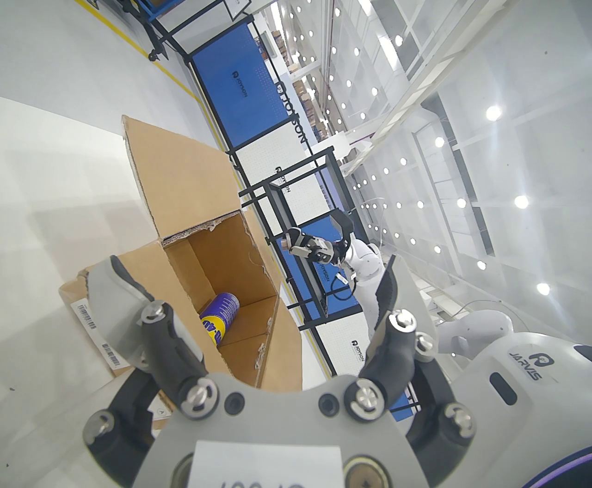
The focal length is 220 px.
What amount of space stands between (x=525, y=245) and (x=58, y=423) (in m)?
5.741

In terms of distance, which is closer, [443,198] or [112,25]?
[112,25]

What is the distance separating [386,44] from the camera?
12.618ft

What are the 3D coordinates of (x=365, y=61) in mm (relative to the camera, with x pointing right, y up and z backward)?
(1760, 4001, -4526)

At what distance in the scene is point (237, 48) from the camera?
2975 millimetres

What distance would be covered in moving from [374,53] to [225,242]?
18.226ft

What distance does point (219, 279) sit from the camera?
555 mm

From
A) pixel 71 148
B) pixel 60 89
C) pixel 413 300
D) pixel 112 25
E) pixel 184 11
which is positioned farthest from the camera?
pixel 184 11

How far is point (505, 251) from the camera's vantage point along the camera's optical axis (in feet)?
13.273

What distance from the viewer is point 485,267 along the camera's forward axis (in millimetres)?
4510

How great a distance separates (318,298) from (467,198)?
194.05 inches

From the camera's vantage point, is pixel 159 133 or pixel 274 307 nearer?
pixel 159 133

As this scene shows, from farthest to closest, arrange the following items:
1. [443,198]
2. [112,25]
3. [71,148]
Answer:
[443,198] → [112,25] → [71,148]

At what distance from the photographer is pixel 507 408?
0.320 meters

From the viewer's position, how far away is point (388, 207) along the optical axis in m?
6.351

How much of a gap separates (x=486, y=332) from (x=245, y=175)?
3250 millimetres

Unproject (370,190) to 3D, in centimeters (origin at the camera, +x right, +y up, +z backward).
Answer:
(258.0, 170.3, -646.3)

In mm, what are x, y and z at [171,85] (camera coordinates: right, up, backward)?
(-1266, 1852, -2422)

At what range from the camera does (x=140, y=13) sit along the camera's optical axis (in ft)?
6.700

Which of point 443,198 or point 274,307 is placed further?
point 443,198

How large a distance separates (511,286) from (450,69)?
166.10 inches

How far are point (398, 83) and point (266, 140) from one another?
306.9 cm

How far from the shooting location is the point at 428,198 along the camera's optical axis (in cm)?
509.8
